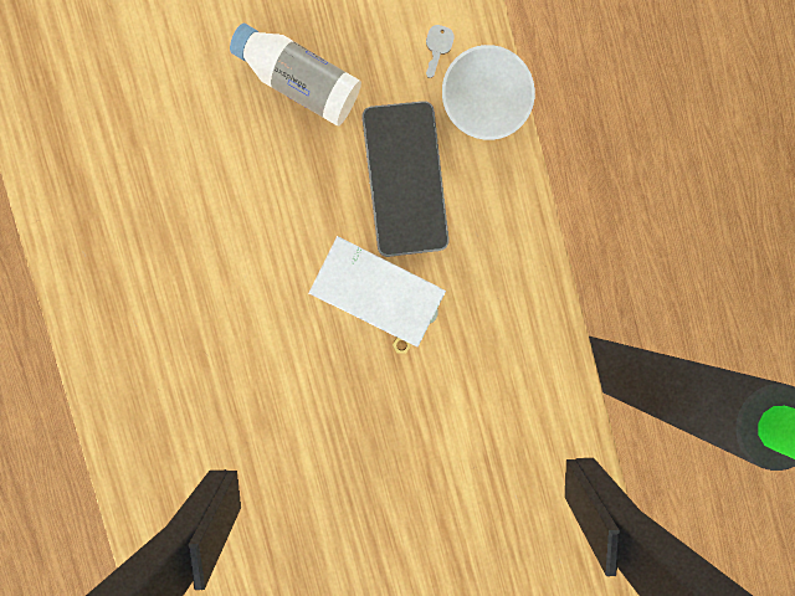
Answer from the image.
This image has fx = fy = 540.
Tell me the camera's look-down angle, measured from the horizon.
87°

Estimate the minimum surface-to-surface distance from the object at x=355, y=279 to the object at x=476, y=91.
15.1 cm

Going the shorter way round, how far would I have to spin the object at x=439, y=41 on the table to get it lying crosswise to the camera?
74°

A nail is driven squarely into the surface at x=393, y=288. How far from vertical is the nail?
0°

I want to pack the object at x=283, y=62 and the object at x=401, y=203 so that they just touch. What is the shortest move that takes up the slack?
1.2 cm

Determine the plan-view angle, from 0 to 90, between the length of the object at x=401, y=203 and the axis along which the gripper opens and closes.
85°

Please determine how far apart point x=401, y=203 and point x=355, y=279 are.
20.5 cm

